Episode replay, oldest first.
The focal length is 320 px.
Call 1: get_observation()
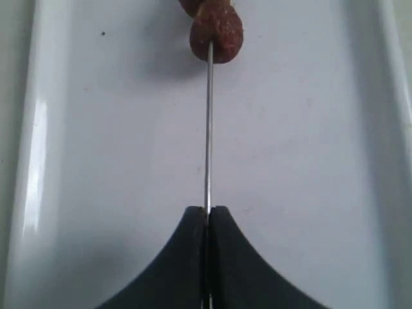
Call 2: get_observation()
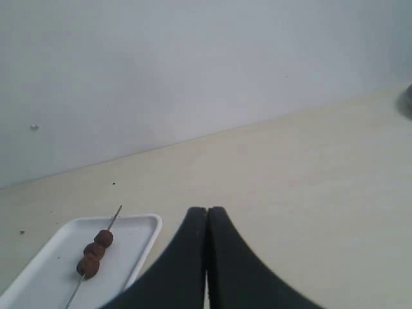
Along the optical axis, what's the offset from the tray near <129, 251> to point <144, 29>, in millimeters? The front-to-back separation from the tray near <129, 251> back to point <144, 29> is 165 mm.
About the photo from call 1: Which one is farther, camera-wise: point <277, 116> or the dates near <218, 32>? Between point <277, 116> and the dates near <218, 32>, the more distant from the lens is point <277, 116>.
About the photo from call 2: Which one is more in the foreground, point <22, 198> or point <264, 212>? Of point <264, 212> and point <22, 198>, the one nearer the lens is point <264, 212>.
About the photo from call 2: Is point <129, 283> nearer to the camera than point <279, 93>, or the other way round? Of point <279, 93> and point <129, 283>, the lower depth value goes to point <129, 283>.
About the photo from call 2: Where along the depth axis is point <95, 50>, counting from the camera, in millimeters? In camera coordinates, point <95, 50> has a depth of 622 mm.
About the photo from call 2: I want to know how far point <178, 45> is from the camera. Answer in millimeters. Point <178, 45> has a depth from the camera of 608 mm.
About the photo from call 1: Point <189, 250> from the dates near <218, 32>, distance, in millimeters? The distance from point <189, 250> to the dates near <218, 32> is 91 mm.
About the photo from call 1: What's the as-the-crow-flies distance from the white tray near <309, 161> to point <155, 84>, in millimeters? The vector from the white tray near <309, 161> to point <155, 84> has a length of 90 mm.
